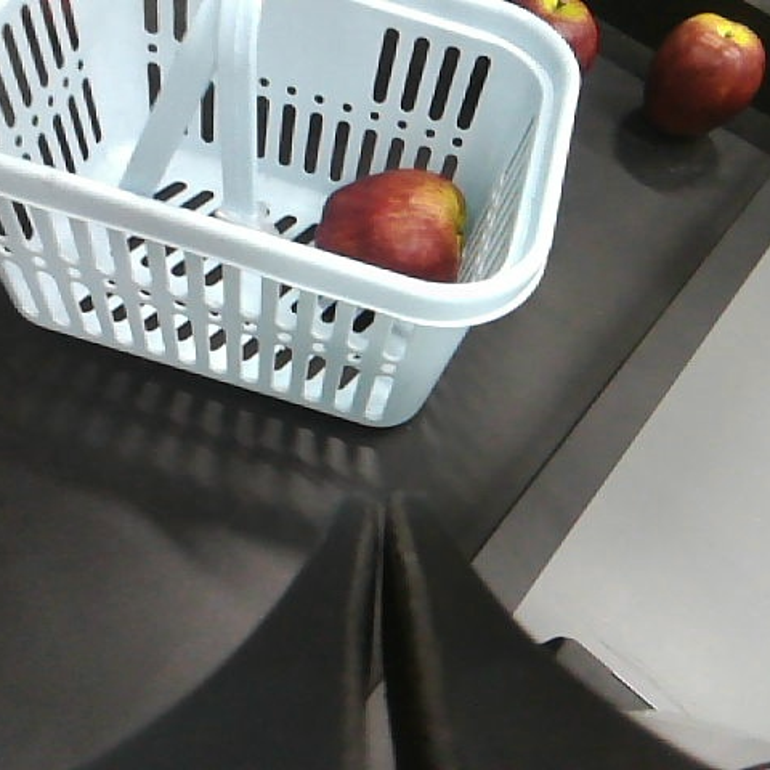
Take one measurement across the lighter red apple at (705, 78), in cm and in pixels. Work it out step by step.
Real span ~ 7.5 cm
Edge pixels: (655, 53), (751, 101)
Apparent span = sqrt((751 - 655)**2 + (101 - 53)**2) = 107 px
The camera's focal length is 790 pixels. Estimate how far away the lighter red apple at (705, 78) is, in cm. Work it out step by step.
Distance from the camera = focal length * real span / apparent span = 790 * 7.5 / 107 = 55.4 cm
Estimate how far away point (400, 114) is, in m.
0.438
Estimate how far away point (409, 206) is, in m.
0.403
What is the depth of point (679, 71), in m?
0.555
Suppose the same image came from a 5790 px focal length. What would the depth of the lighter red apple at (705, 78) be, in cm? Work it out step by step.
Distance from the camera = focal length * real span / apparent span = 5790 * 7.5 / 107 = 405.8 cm
